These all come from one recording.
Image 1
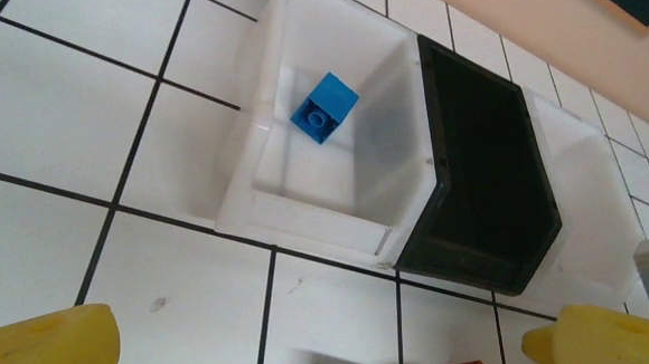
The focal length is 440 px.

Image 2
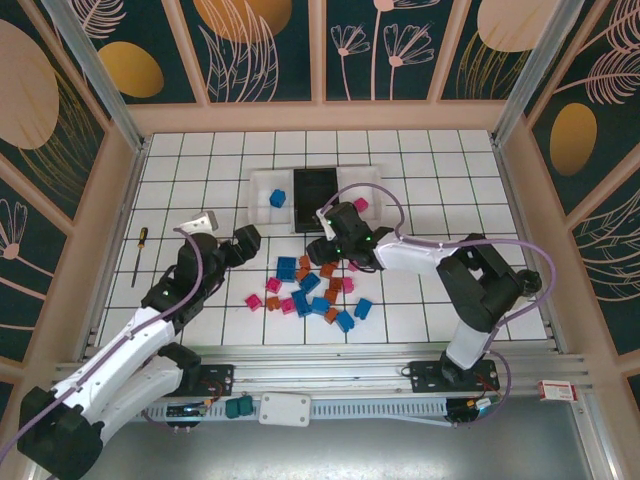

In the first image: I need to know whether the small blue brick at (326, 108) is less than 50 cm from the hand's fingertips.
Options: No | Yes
Yes
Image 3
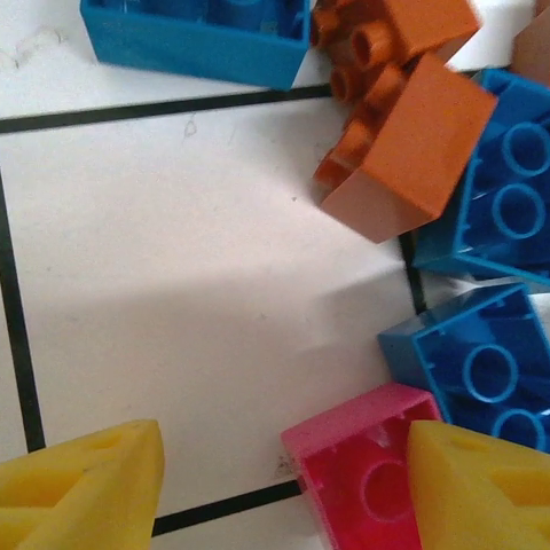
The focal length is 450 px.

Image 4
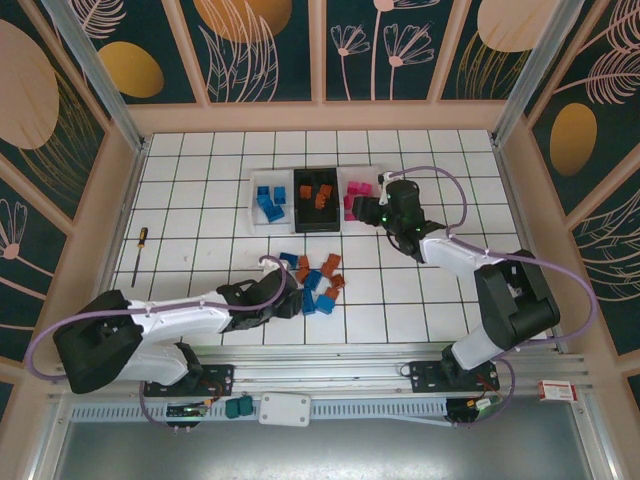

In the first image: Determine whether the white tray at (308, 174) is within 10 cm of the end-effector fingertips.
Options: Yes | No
No
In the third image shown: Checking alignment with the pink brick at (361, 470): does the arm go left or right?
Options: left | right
right
